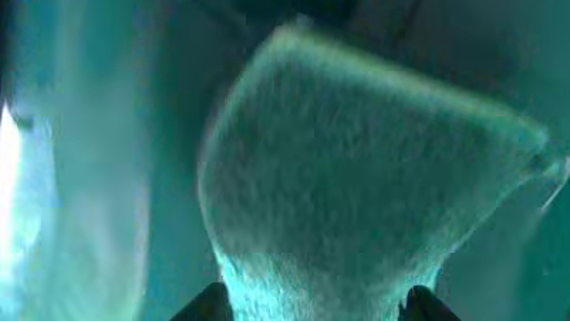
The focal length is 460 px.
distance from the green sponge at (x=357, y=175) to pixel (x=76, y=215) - 3.0 inches
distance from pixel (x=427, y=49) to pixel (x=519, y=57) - 0.9 inches
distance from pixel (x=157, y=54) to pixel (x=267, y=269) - 2.2 inches
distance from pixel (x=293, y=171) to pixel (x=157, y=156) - 1.7 inches
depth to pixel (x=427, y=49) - 4.2 inches
